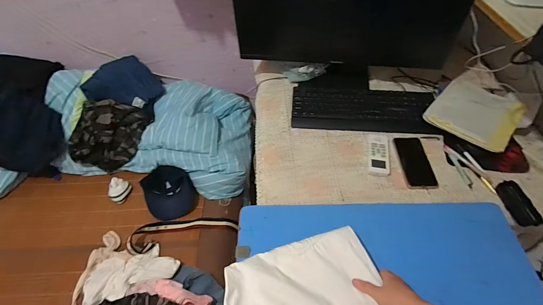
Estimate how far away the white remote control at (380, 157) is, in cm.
79.9
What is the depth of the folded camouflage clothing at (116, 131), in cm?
114.8
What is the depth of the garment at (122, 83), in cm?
120.2
